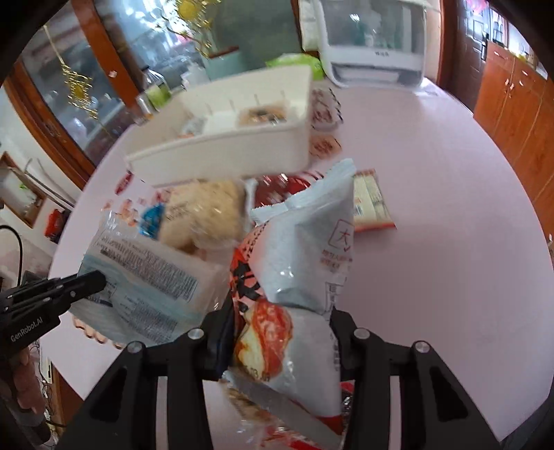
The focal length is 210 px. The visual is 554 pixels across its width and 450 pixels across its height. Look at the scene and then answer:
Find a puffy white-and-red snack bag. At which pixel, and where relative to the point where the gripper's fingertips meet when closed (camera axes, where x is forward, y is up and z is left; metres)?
[293,276], offset (-0.053, 0.023, -0.005)

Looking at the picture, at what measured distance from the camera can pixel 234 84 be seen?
360 mm

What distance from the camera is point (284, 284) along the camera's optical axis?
0.075 m

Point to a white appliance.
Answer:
(374, 44)

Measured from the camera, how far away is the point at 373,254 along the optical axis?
0.205 metres

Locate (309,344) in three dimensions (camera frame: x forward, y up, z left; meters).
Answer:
(0.065, -0.036, -0.011)

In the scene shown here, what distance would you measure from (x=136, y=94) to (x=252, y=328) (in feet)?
2.973

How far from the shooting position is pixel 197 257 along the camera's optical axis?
0.814 feet

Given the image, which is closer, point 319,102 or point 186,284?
point 186,284

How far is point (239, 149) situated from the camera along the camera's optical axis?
242mm

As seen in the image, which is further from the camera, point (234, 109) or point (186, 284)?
point (234, 109)

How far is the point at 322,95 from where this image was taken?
1.284 feet

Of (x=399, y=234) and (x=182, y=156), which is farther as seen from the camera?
(x=182, y=156)

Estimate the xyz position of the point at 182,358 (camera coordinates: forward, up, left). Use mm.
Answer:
(61, -43, 34)

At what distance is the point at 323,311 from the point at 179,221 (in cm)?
24.3

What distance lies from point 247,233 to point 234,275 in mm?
147

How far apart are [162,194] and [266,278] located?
329 mm

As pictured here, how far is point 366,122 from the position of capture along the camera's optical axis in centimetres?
31.5

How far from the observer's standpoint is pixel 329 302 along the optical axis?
0.083 metres
